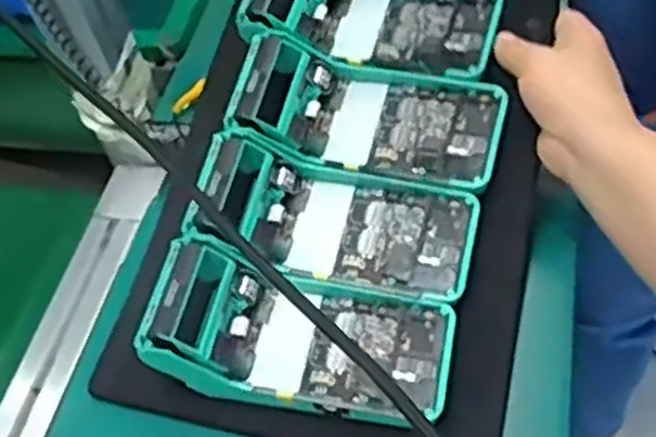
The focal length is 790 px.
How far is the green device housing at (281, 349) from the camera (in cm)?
46.7
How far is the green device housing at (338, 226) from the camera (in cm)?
49.2
